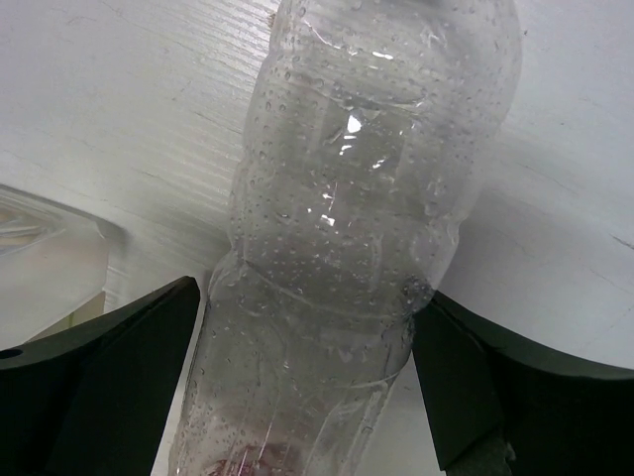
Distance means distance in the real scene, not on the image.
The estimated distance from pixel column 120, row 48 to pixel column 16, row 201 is 7.5 cm.
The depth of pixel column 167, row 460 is 19.0 cm.
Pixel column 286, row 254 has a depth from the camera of 11.7 cm.
